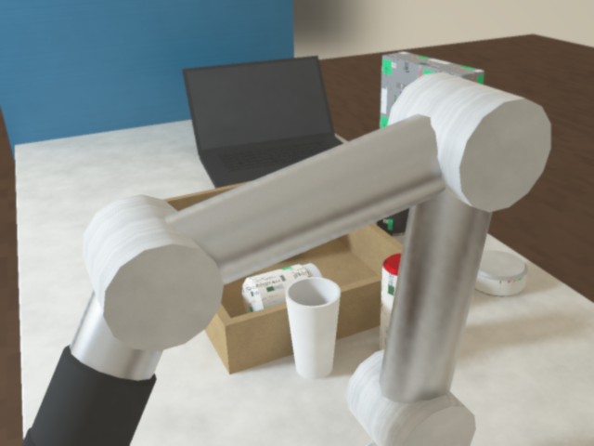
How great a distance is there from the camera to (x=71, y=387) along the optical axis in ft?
1.33

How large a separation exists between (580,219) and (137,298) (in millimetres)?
2658

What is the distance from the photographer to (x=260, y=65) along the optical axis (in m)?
1.52

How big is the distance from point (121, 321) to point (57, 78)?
1332 millimetres

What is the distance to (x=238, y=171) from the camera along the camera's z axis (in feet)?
4.42

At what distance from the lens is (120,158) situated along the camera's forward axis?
1.48 metres

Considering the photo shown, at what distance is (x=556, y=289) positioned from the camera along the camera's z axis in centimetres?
92.5

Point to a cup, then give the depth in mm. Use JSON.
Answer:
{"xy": [313, 324], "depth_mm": 716}

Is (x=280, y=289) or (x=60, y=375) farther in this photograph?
(x=280, y=289)

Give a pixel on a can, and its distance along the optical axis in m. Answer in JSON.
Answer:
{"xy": [500, 274], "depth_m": 0.901}

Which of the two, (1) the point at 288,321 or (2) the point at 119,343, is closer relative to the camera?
(2) the point at 119,343

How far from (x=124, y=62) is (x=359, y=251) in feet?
3.06

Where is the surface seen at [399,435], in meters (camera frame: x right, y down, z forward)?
(0.083, 0.173, 0.501)

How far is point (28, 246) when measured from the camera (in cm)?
109.2

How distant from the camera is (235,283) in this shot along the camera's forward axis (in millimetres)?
958

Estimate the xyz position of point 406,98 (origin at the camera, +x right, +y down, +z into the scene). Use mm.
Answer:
(81, -92, 455)

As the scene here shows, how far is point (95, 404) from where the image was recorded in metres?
0.40

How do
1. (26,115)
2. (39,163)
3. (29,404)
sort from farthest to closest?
1. (26,115)
2. (39,163)
3. (29,404)

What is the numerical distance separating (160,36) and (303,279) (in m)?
1.08
